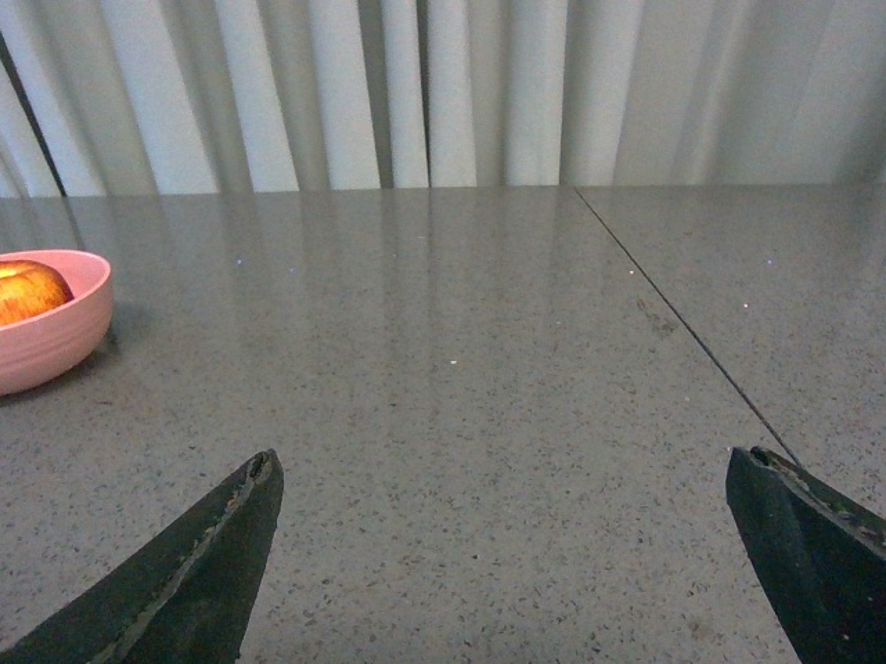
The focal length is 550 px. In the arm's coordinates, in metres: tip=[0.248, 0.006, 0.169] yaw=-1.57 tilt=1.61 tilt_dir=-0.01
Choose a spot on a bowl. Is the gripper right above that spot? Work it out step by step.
Bowl: at (49, 339)
Going straight down, the gripper lands: below the image
Error right in the image: about -0.231 m
Error up in the image: about 0.192 m
Image right, in the arm's axes = (cos(yaw), sin(yaw)) = (cos(-1.57), sin(-1.57)) = (0.001, -1.000)
Image up, in the arm's axes = (-sin(yaw), cos(yaw)) = (1.000, 0.001)
Move = error right * image right + error up * image up = -0.231 * (0.001, -1.000) + 0.192 * (1.000, 0.001) = (0.192, 0.231) m
Target = tip + move = (0.248, 0.006) + (0.192, 0.231) = (0.440, 0.237) m
Length of the move = sqrt(0.192^2 + 0.231^2) = 0.300 m
Lined up (within 0.02 m)? 0.300 >= 0.02, so no
